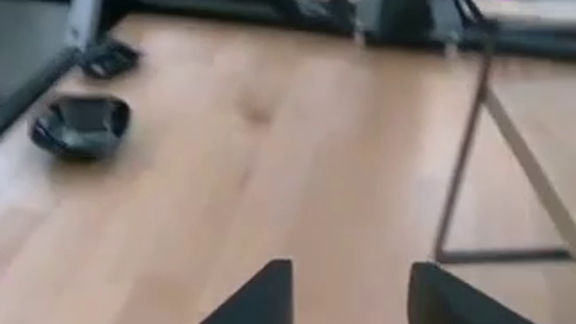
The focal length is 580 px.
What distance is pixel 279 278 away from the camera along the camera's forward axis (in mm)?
96

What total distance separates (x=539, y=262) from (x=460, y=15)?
0.392 metres

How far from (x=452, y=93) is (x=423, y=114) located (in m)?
0.056

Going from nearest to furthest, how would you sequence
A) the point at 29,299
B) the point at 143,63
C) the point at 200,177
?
the point at 29,299
the point at 200,177
the point at 143,63

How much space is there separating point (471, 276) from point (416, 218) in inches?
2.61

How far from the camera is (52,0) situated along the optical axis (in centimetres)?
98.4

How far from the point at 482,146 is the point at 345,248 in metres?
0.185

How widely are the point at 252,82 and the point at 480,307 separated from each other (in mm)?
543

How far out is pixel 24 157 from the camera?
0.508 metres

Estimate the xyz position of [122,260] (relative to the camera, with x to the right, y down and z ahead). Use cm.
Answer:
(-11.7, 7.0, 41.0)

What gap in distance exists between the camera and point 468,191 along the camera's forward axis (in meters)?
0.473

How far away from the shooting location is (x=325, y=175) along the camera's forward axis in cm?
48.9

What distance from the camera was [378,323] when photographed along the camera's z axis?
0.368 meters

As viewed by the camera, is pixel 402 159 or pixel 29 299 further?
pixel 402 159

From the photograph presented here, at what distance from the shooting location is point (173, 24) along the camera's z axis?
0.726m

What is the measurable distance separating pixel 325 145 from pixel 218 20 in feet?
0.956

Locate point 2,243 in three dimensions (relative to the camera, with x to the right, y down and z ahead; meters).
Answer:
(-0.207, 0.059, 0.423)

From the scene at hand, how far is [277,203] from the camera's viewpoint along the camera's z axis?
0.459 metres

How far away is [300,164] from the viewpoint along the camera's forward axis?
19.70 inches

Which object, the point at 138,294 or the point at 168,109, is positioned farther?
the point at 168,109

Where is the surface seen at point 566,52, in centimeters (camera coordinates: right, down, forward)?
(31.8, -12.5, 66.6)

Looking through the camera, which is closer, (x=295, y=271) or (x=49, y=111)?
(x=295, y=271)

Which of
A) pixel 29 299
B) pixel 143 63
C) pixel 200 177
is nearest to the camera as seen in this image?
pixel 29 299
